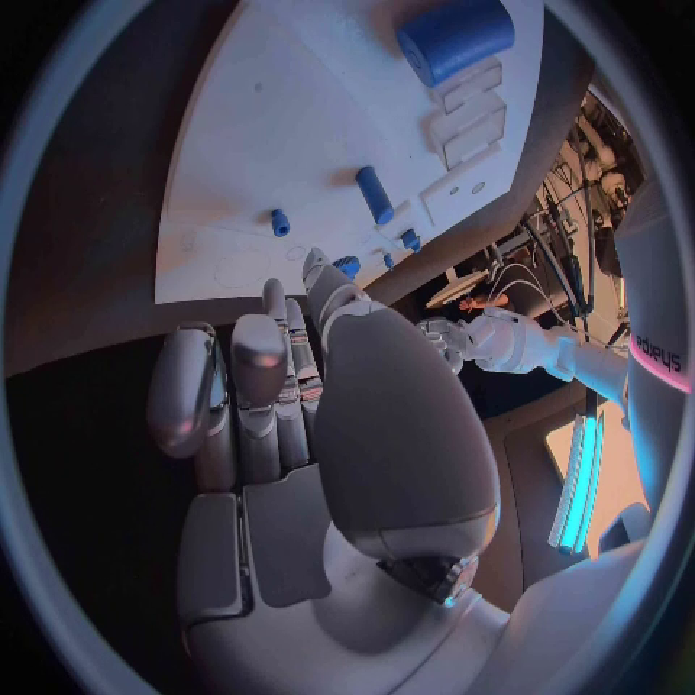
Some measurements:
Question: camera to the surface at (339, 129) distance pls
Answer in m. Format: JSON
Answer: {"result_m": 0.100}

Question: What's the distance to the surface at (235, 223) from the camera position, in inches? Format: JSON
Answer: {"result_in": 5.3}

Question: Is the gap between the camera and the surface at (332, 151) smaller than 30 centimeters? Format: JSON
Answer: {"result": true}

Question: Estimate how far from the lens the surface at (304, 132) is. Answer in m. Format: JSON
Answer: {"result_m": 0.094}

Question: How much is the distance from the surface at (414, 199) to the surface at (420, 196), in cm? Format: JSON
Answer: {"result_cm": 0.8}

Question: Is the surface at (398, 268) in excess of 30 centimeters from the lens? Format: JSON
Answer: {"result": true}

